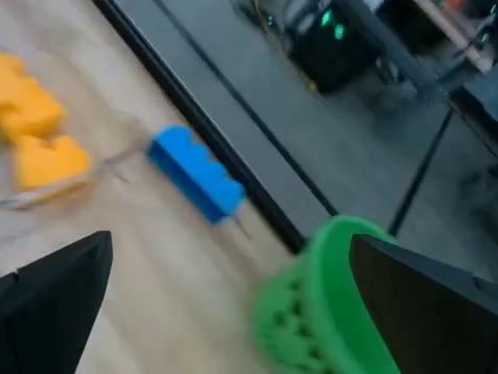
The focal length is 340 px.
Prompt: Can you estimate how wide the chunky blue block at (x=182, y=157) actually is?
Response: Probably around 0.052 m.

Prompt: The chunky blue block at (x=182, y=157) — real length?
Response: Maybe 0.129 m.

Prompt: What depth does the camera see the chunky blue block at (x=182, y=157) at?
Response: About 0.406 m from the camera.

